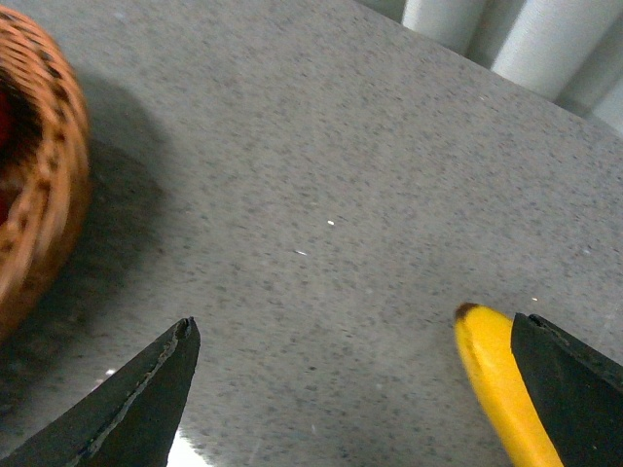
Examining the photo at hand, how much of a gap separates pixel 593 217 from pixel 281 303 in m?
0.192

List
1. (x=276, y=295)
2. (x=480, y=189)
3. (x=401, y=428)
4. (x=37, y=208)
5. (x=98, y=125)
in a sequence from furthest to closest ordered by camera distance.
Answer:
(x=98, y=125)
(x=480, y=189)
(x=276, y=295)
(x=401, y=428)
(x=37, y=208)

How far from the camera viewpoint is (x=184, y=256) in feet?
0.748

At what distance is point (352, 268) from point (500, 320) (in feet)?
0.263

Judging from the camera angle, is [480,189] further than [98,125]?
No

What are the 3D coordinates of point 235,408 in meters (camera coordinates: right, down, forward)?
(-0.039, 0.085, 0.192)

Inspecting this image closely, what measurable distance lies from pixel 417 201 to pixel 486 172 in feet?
0.167

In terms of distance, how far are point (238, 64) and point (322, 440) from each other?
0.260 metres

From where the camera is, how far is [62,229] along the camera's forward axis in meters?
0.167

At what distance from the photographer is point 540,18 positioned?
0.242m

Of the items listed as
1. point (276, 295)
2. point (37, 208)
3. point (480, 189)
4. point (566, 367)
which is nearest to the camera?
point (566, 367)

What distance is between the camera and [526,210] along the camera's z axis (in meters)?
0.233

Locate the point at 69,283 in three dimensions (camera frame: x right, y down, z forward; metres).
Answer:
(-0.141, 0.026, 0.224)

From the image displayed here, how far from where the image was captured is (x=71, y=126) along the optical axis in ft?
0.593

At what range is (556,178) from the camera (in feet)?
0.795

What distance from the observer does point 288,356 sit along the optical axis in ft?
0.662

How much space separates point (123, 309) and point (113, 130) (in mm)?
132

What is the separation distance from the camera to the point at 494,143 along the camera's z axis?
10.03 inches

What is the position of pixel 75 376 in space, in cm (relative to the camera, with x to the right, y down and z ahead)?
(-12.5, 7.3, 20.2)

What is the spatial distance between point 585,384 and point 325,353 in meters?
0.137

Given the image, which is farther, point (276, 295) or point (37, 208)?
point (276, 295)

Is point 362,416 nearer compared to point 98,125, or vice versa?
point 362,416

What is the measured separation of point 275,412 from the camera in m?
0.191
